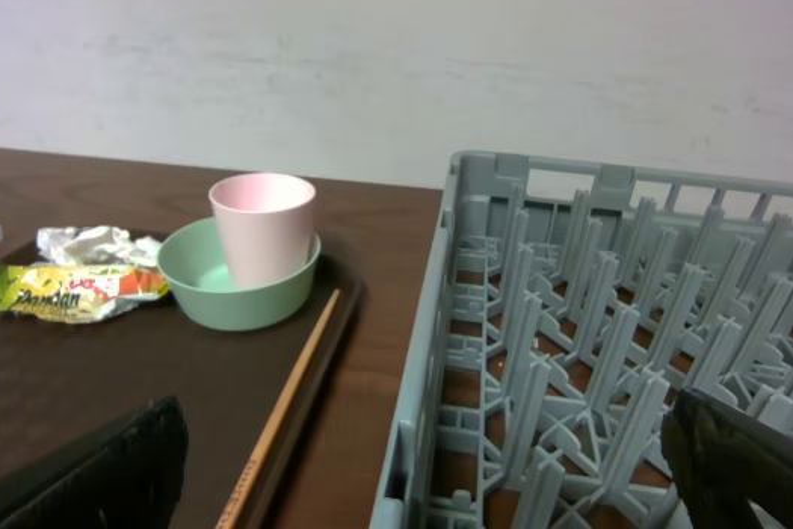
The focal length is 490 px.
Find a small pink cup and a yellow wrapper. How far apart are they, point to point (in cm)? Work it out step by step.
Small pink cup: at (265, 225), depth ~ 33.6 cm
Yellow wrapper: at (64, 293), depth ~ 35.7 cm
Difference across the image ~ 16.3 cm
Depth difference = 35.7 - 33.6 = 2.1 cm
Straight-line distance = sqrt(difference across the image**2 + depth difference**2) = sqrt(16.3**2 + 2.1**2) = 16.4 cm
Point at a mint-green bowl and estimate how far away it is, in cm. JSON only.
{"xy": [228, 309], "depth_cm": 33.4}
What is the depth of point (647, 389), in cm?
21.5
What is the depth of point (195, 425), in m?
0.286
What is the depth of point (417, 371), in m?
0.201
